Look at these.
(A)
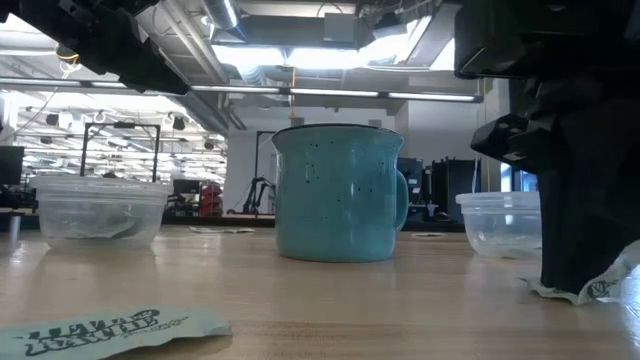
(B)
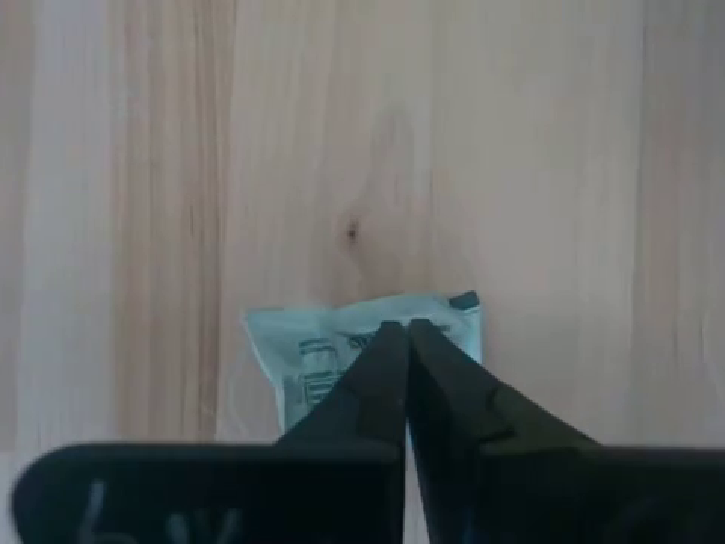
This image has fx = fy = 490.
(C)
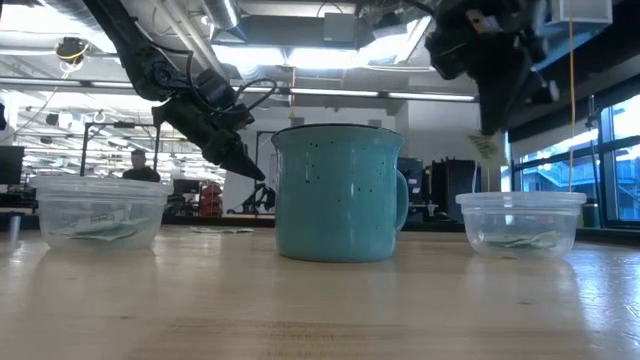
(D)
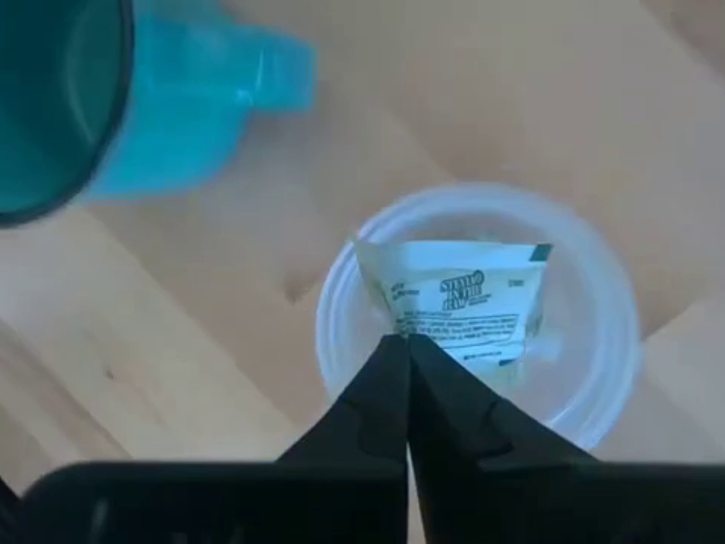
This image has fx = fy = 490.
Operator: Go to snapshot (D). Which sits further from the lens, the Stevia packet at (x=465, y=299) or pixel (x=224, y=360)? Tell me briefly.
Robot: Probably pixel (x=224, y=360).
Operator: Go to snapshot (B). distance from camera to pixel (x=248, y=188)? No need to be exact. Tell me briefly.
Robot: Around 100 mm.
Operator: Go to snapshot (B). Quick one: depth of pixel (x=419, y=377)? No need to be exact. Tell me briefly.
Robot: 83 mm, roughly.
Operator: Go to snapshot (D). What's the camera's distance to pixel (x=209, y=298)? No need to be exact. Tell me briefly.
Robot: The depth is 246 mm.
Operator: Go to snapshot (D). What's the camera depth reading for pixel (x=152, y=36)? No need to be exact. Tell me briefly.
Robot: It's about 134 mm away.
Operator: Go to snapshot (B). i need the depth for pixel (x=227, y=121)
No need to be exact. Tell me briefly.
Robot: The camera is 99 mm from pixel (x=227, y=121).
